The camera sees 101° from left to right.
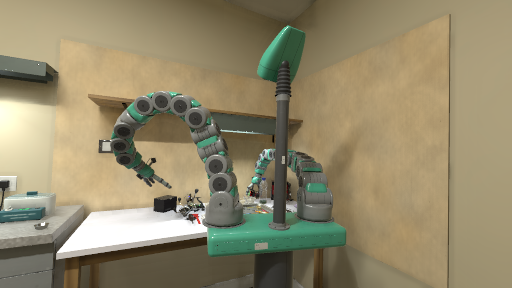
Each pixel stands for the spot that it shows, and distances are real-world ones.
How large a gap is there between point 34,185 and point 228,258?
4.485 ft

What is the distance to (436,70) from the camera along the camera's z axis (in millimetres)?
961

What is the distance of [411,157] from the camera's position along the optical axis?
1.04m

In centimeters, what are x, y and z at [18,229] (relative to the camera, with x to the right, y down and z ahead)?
(-101.1, 36.4, 90.5)

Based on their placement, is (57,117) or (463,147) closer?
(463,147)

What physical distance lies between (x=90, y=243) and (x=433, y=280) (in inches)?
59.00

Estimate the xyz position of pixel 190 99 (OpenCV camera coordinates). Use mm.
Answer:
(-269, -183, 874)

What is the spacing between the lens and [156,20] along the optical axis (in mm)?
1524

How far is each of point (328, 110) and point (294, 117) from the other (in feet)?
1.30

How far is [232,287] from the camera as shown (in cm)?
174.7

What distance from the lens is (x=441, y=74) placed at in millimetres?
944

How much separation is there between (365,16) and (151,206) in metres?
1.87

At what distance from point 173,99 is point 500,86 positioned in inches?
48.75

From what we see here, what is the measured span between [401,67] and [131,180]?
1.75m

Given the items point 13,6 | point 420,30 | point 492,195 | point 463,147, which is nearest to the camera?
point 492,195

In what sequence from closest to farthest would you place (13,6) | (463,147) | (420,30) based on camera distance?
1. (463,147)
2. (420,30)
3. (13,6)

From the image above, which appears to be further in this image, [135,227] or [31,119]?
[31,119]

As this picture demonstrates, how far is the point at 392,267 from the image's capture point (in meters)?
1.10

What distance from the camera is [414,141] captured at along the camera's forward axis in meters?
1.03

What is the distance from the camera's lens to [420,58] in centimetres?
102.1

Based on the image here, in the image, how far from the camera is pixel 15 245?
0.83m

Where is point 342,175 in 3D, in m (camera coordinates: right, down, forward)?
(0.568, 0.207, 1.395)

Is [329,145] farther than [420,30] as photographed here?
Yes
